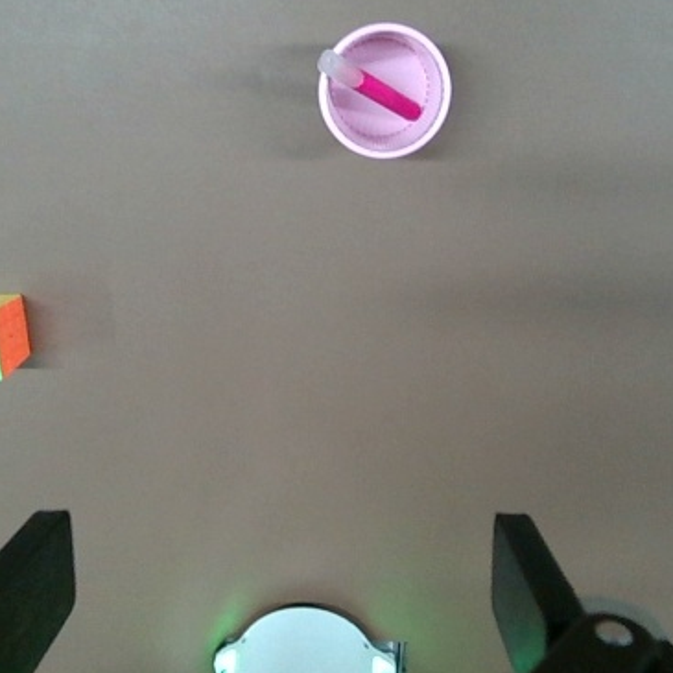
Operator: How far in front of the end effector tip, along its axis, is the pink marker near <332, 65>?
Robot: 33.5 centimetres
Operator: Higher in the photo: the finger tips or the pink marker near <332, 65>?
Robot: The pink marker near <332, 65>
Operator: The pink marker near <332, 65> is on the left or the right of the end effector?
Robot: Right
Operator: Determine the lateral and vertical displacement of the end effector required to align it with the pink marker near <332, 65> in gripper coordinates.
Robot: Right 1.3 centimetres, up 18.3 centimetres
